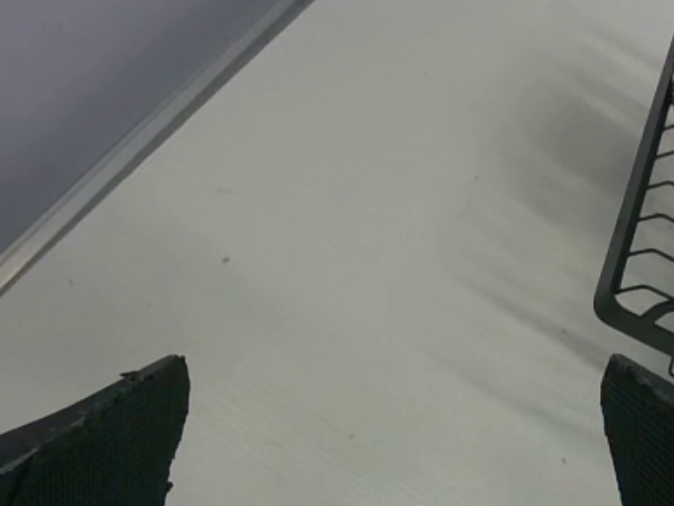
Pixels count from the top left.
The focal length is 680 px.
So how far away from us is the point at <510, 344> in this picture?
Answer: It's roughly 43.0 cm from the lens.
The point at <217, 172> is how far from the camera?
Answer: Depth: 46.1 cm.
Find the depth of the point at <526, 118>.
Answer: That's 51.4 cm.
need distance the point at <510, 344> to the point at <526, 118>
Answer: 18.5 cm
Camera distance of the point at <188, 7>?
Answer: Looks like 50.1 cm.
